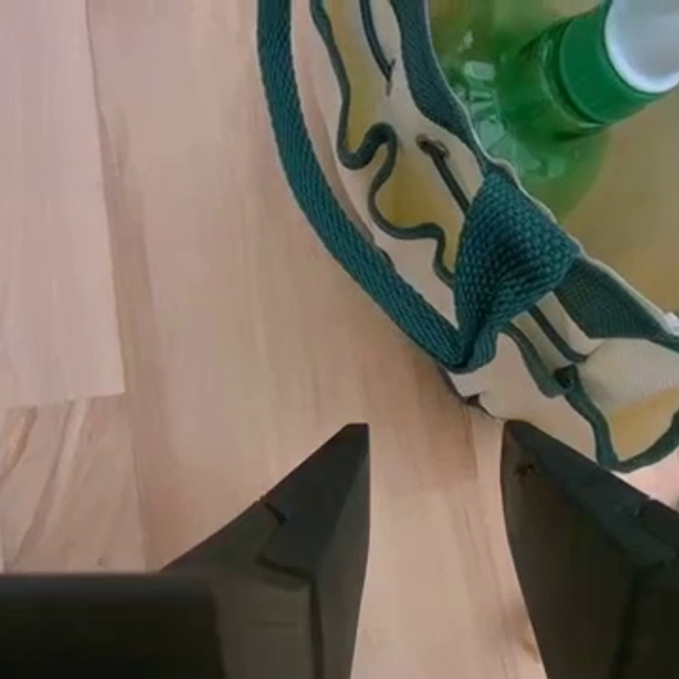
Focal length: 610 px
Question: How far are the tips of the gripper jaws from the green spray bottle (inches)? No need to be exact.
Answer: 7 inches

